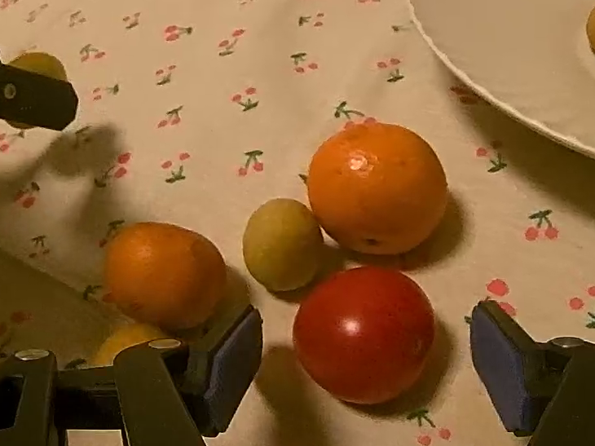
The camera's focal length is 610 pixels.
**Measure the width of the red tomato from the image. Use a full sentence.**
To grasp the red tomato, the gripper must open about 0.031 m.

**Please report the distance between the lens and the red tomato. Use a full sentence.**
Measured from the camera, the red tomato is 0.126 m away.

